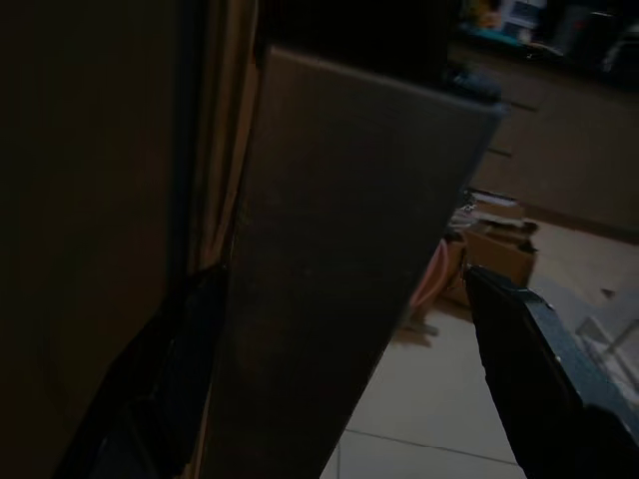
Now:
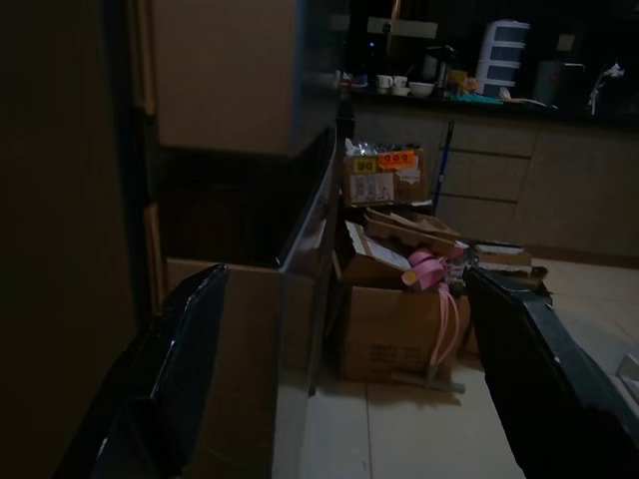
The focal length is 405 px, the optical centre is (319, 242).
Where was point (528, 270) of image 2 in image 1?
[518, 225]
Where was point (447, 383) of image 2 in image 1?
[422, 325]
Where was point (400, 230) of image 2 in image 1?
hidden
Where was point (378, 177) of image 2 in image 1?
hidden
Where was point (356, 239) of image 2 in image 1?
hidden
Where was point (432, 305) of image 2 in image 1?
hidden
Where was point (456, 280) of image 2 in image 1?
[451, 225]
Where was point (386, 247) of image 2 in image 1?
hidden
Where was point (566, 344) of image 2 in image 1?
on the gripper
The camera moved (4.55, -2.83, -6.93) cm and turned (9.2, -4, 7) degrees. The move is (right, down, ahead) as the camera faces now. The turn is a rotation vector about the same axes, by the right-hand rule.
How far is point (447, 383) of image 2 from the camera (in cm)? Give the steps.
Same point in image 1: (422, 325)
Lens distortion: small
With the camera's turn undone = (422, 325) rotated by (-9.2, 4, -7) degrees = (472, 382)
Shift in x = 472 - 447 = 25 px
Pixels from centre = 472 - 319 = 153 px
Depth = (focal length · move right - pixels from centre · move ahead) / shift = (405 · 4.55 - 153 · (-6.93)) / 25 = (1842.75 - (-1060.29)) / 25 = 2903.04 / 25 = 116.1 cm
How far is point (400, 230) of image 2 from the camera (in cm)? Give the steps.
Same point in image 1: hidden, so can't triangulate
Depth ≈ 117.2 cm
